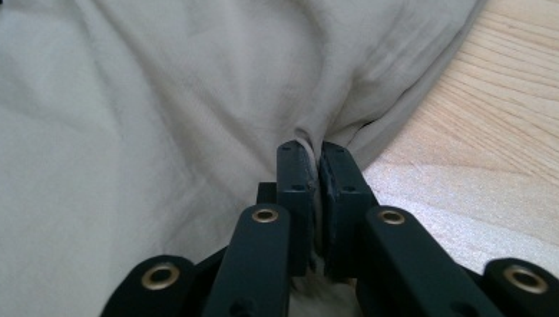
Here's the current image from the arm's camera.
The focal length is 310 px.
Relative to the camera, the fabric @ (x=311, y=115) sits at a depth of 99mm.
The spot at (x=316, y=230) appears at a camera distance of 86mm.
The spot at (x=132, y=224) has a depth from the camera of 94mm.
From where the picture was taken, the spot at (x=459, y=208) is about 108mm away.
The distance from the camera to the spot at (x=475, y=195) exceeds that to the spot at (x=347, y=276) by 32mm.
